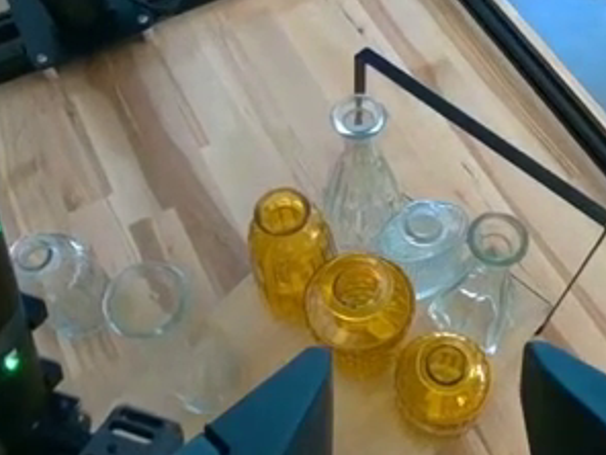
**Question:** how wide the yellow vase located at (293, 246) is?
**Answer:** 2.0 inches.

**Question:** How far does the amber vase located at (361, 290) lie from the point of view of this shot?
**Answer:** 16.5 inches.

